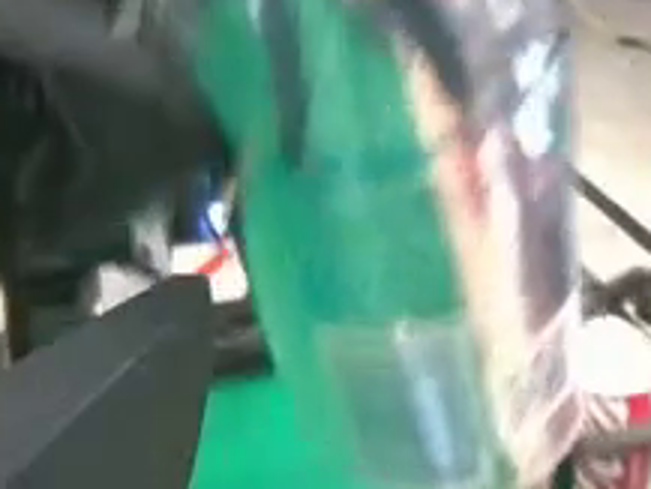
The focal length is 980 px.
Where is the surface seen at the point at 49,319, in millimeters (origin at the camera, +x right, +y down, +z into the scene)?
(-158, 42, 594)

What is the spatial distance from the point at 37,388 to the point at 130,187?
65 mm

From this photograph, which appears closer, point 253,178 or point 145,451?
point 145,451

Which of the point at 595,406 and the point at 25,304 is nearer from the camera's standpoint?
the point at 595,406

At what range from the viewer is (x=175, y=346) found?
0.318 feet

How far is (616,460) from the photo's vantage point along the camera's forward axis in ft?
1.411

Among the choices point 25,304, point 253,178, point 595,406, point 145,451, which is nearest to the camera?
point 145,451

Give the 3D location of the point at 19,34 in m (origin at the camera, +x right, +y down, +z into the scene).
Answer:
(-0.044, -0.031, 0.146)

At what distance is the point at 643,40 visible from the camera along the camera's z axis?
4.091 m

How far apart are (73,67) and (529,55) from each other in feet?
0.207

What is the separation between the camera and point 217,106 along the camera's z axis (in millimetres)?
116

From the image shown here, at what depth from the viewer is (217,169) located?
125 mm

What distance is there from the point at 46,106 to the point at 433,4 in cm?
8.6

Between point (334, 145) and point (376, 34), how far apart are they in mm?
15

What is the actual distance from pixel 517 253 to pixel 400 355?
0.021 m

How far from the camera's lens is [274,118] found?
11.2 cm

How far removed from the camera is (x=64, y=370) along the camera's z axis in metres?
0.085

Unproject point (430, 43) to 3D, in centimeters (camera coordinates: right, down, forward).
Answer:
(1.2, -2.2, 10.5)

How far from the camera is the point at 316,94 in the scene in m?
0.109

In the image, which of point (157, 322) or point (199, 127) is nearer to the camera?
point (157, 322)

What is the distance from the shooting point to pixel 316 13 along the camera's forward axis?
103mm

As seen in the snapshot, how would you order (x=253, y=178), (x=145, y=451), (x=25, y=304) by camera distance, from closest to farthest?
(x=145, y=451)
(x=253, y=178)
(x=25, y=304)
